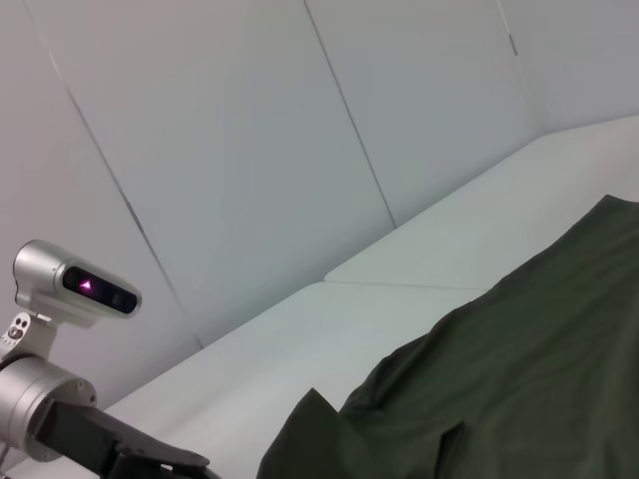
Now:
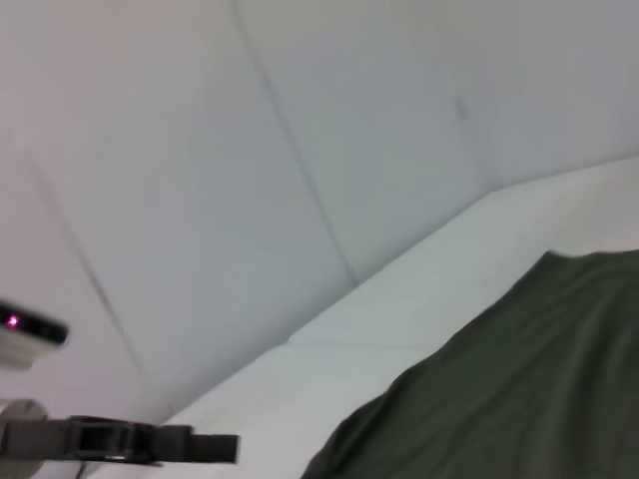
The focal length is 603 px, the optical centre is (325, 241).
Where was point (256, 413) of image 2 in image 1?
[291, 348]
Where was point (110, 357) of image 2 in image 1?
[145, 287]
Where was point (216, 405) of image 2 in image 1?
[250, 339]
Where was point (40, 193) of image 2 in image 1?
[77, 116]
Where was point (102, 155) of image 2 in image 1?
[139, 80]
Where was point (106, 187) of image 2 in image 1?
[143, 113]
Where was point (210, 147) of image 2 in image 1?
[249, 76]
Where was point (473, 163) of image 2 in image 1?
[524, 104]
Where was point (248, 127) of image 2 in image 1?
[289, 56]
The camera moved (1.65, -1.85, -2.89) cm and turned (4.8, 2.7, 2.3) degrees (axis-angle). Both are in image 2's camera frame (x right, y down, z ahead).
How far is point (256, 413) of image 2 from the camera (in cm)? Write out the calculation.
Same point in image 1: (291, 348)
Lens distortion: small
Without the rotation = (291, 348) rotated by (-4.8, -2.7, -2.3) degrees = (267, 403)
Disparity in x = 267 - 256 = 11 px
Pixels from centre = 267 - 325 = -58 px
Depth = (focal length * move right - pixels from centre * move ahead) / disparity = (603 * 1.65 - (-58) * (-2.89)) / 11 = (994.95 - 167.62) / 11 = 827.33 / 11 = 75.2 cm
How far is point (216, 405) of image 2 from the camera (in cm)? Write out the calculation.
Same point in image 1: (250, 339)
Lens distortion: small
Without the rotation = (250, 339) rotated by (-4.8, -2.7, -2.3) degrees = (224, 396)
Disparity in y = 396 - 405 = -9 px, too small to triangulate
Depth by eye: about 84.1 cm
